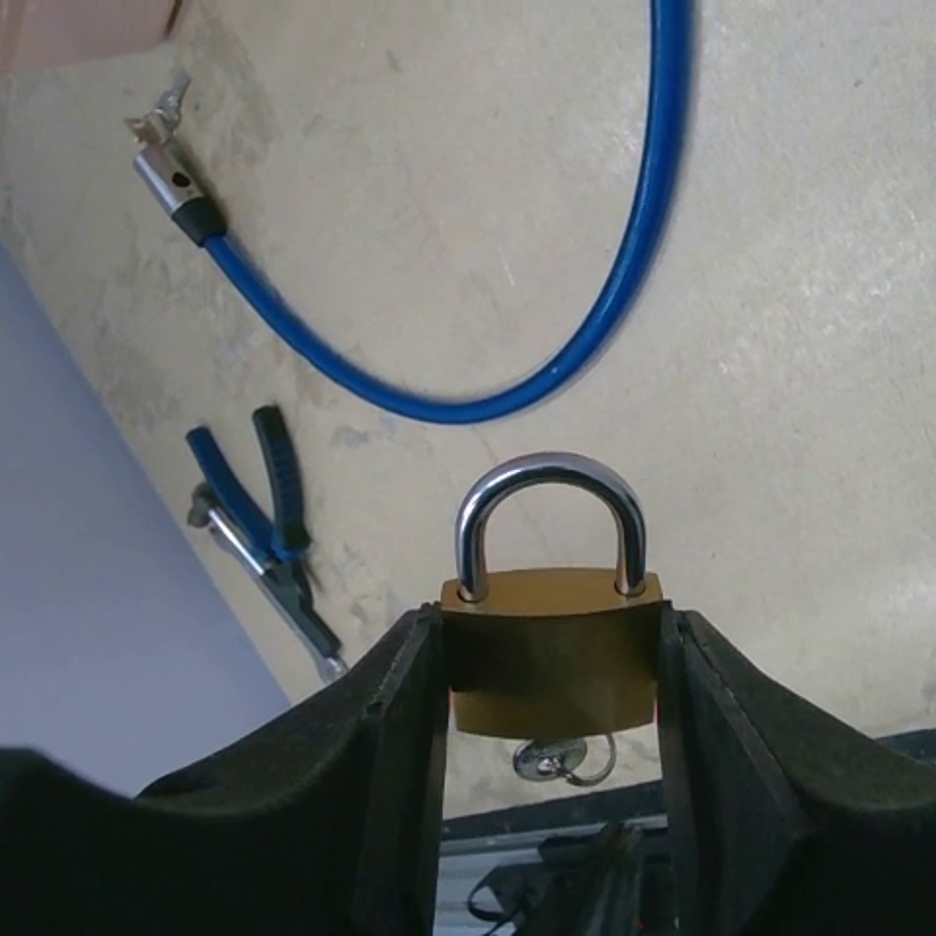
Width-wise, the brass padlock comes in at 4.0 cm.
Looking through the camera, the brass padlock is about 14.6 cm away.
